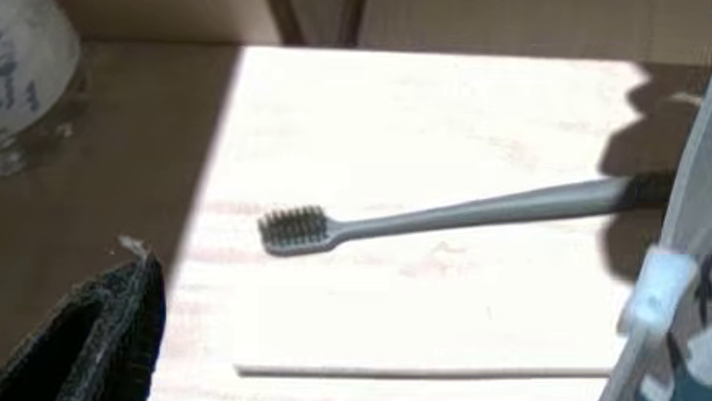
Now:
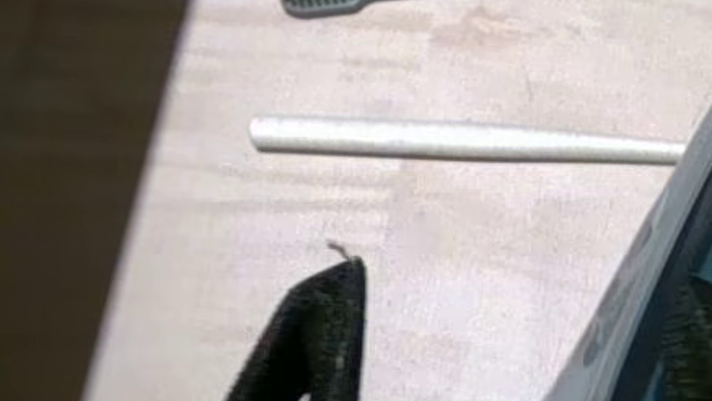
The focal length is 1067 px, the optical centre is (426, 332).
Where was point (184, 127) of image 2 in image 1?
[173, 356]
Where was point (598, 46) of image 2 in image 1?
[548, 274]
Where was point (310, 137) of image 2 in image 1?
[287, 361]
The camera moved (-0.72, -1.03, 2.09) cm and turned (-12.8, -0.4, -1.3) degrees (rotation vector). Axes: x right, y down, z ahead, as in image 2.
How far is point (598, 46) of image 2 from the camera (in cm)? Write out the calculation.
Same point in image 1: (548, 274)
Lens distortion: small
Without the rotation = (548, 274) rotated by (12.8, 0.4, 1.3) degrees = (564, 31)
Disparity in x = 564 − 598 = -34 px
Pixels from centre = 564 − 426 = 138 px
Depth = (focal length × move right − pixels from centre × move ahead) / disparity = (1067 × (-0.72) − 138 × 2.09) / (-34) = (-768.24 − 288.42) / (-34) = -1056.66 / (-34) = 31.1 cm
